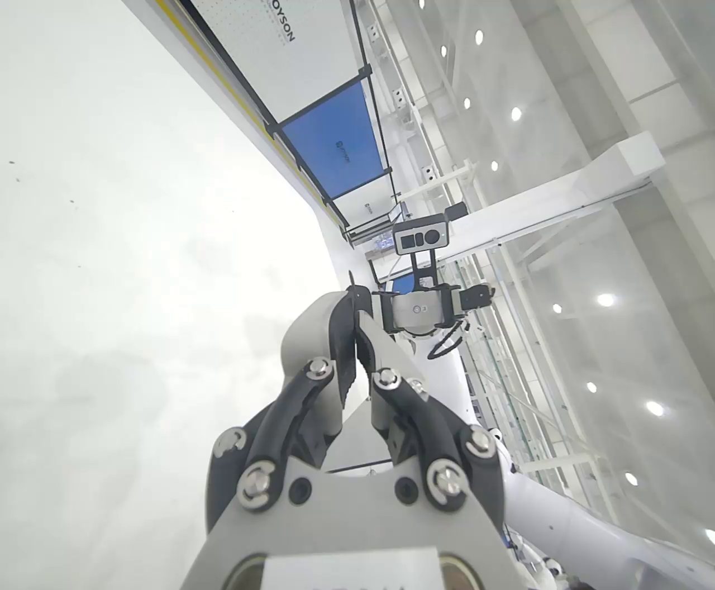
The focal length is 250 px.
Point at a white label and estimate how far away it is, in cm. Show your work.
Location: (391, 568)
Edge pixels: (264, 568), (439, 568)
Size in the image = 439 − 264 = 175 px
True size ≈ 3.2 cm
Distance from the camera = focal length × true size / size in the image = 250 × 3.2 / 175 = 4.6 cm
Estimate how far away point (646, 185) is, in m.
2.318
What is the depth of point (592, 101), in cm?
262.3
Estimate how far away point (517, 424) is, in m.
4.419
